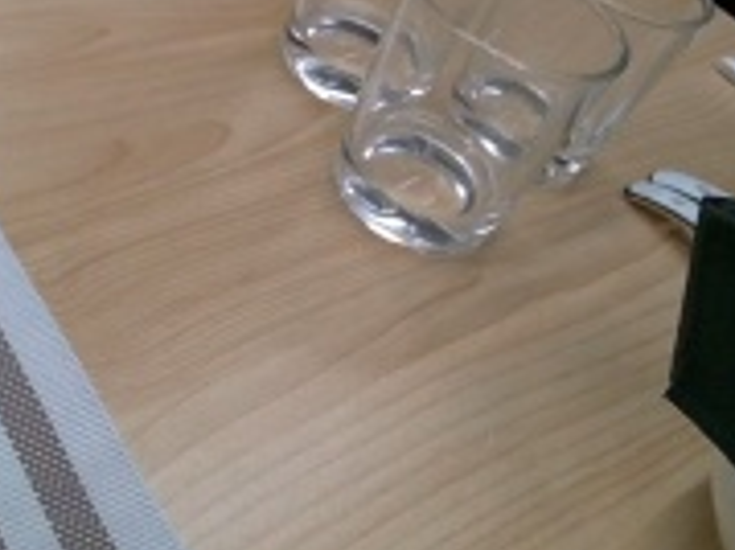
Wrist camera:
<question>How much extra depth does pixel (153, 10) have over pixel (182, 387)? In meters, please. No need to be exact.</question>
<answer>0.11 metres.</answer>
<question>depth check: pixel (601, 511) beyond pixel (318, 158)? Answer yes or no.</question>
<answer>No.</answer>
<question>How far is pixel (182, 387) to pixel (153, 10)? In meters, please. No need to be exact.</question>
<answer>0.18 metres.</answer>
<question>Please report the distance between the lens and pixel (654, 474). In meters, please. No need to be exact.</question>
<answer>0.29 metres.</answer>
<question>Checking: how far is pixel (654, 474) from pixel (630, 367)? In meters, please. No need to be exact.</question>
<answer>0.04 metres.</answer>
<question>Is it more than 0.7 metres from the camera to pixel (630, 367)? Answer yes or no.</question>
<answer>No.</answer>
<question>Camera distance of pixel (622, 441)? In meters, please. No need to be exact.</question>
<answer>0.30 metres.</answer>
